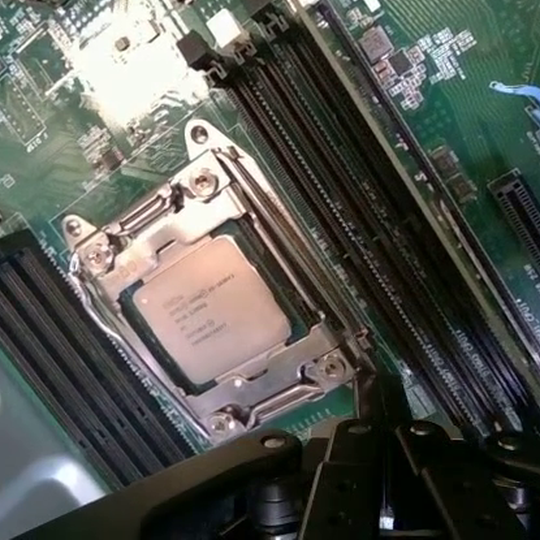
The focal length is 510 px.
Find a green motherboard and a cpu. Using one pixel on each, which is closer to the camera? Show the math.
Green motherboard: pixel (444, 83), depth ≈ 13.9 cm
Cpu: pixel (211, 316), depth ≈ 16.1 cm
Depths: 13.9 < 16.1
Closer: green motherboard
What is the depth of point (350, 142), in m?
0.142
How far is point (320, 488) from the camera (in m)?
0.082
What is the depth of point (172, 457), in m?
0.187
